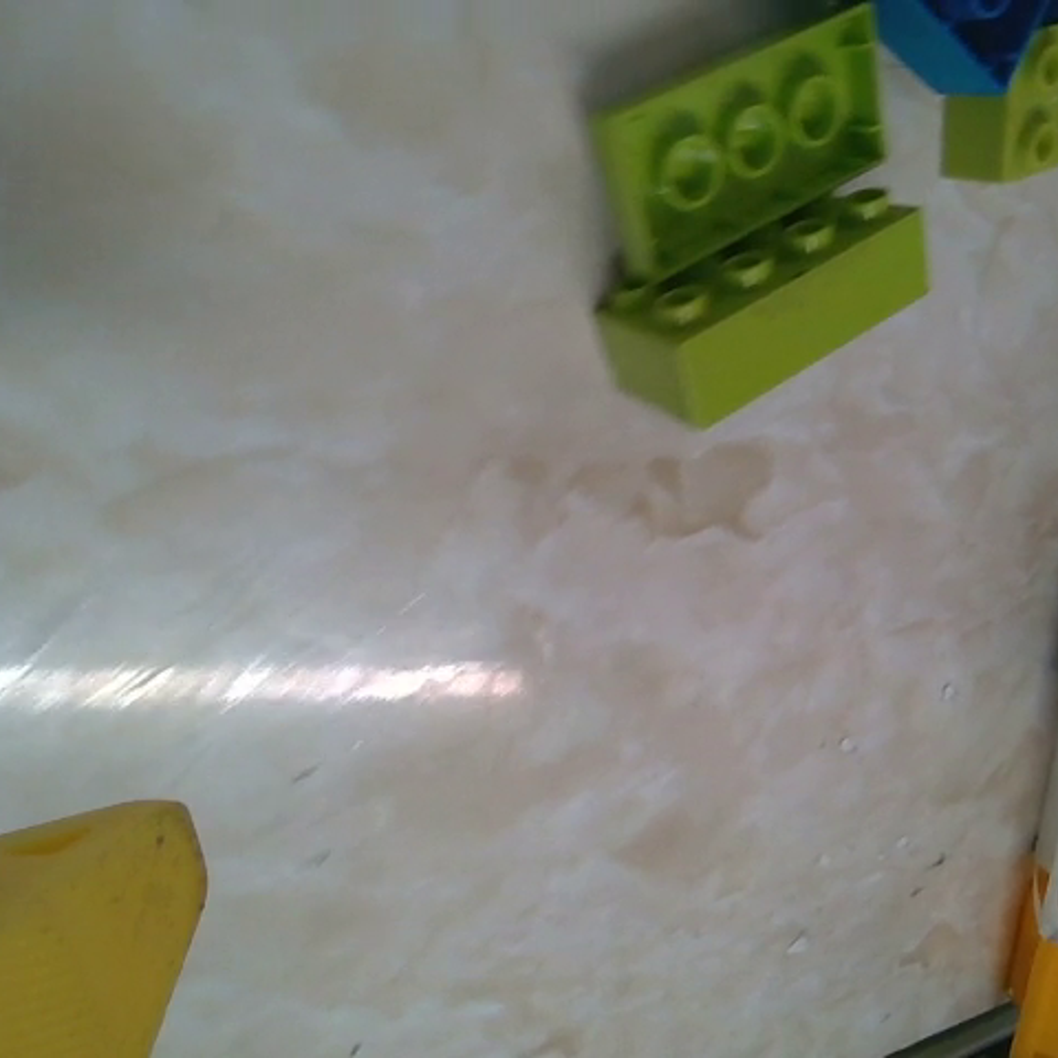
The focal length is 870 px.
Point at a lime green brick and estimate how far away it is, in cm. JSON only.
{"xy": [702, 342], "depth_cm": 15.9}
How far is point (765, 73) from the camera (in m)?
0.168
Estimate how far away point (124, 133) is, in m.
0.127
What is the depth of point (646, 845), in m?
0.263
